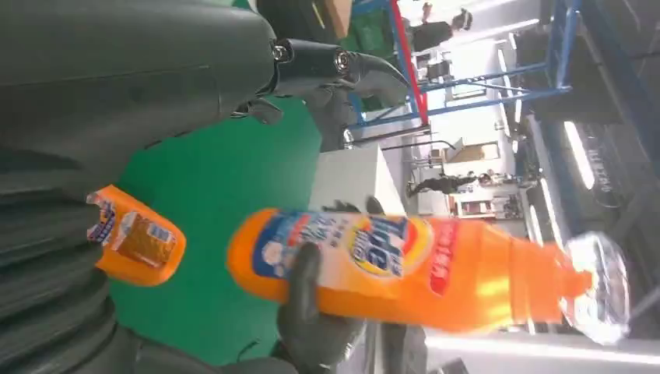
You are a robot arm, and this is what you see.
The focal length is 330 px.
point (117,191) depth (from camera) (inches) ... 14.0
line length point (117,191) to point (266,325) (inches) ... 15.3
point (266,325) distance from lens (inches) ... 24.8
